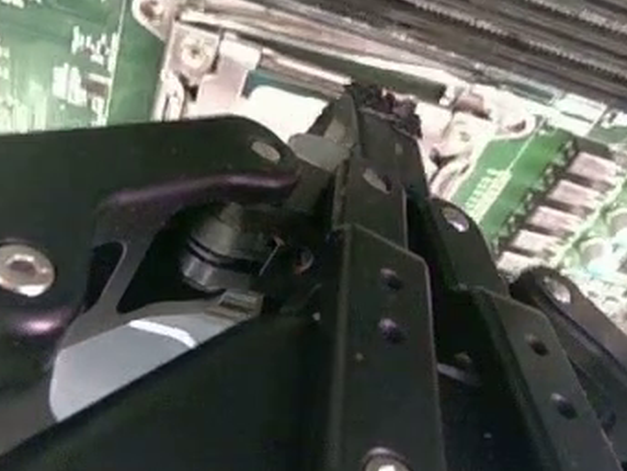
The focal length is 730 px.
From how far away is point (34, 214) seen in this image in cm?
7.6

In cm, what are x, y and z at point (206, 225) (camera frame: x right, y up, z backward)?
(-1.5, 0.2, -10.4)

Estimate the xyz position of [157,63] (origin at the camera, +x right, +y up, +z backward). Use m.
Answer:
(-0.039, 0.043, -0.180)

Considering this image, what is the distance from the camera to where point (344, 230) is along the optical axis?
0.10 metres

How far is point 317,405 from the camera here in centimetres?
7.2

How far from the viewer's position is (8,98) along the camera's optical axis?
0.634ft

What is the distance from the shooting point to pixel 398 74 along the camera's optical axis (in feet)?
0.57

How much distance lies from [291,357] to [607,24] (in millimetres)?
121

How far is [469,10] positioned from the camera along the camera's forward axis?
0.16m

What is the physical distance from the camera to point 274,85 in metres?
0.17

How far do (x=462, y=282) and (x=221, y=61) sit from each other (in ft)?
0.30

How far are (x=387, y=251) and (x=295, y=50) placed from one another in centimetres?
8.7

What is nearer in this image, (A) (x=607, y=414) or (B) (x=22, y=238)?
(B) (x=22, y=238)

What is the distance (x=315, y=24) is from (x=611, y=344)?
0.318 feet

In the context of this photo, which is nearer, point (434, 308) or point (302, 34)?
point (434, 308)

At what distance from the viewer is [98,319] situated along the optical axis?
9.5 cm

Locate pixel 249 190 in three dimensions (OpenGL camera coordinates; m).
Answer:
(-0.009, 0.006, -0.102)

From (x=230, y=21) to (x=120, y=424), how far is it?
4.72 inches

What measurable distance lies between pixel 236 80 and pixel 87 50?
0.129 feet

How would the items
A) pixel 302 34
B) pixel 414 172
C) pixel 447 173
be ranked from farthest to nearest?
1. pixel 447 173
2. pixel 302 34
3. pixel 414 172

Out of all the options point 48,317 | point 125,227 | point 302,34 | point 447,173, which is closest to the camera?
point 48,317

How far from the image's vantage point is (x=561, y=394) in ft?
0.28

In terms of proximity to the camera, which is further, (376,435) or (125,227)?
(125,227)
